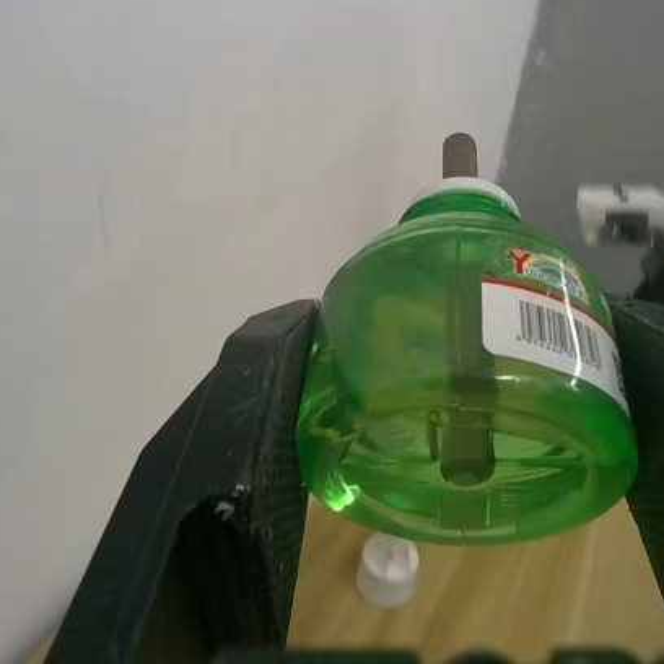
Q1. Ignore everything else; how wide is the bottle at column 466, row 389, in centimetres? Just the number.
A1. 4.8

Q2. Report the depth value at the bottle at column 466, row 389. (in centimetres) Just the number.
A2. 6.8

